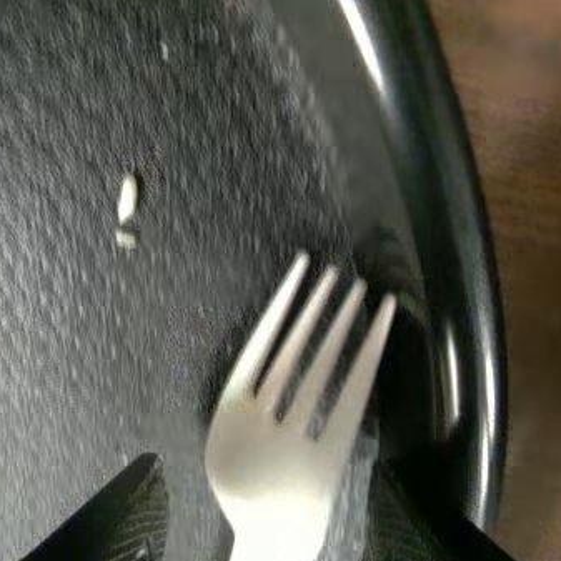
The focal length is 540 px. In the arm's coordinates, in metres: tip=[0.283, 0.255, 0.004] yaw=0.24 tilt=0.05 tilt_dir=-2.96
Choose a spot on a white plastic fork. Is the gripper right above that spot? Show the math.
White plastic fork: pixel (282, 436)
Where the gripper would land: (267, 484)
Error right in the picture ≈ 0.003 m
Error up in the picture ≈ 0.009 m
Picture right, in the arm's axes = (cos(yaw), sin(yaw)) = (cos(0.24), sin(0.24)) = (0.971, 0.238)
Picture up, in the arm's axes = (-sin(yaw), cos(yaw)) = (-0.238, 0.971)
Move = error right · picture right + error up · picture up = 0.003 · (0.971, 0.238) + 0.009 · (-0.238, 0.971) = (0.001, 0.009) m
Target = tip + move = (0.283, 0.255) + (0.001, 0.009) = (0.284, 0.264) m
Distance to move = √(0.001² + 0.009²) = 0.009 m
Lined up (within 0.02 m)? 0.009 < 0.02, so yes
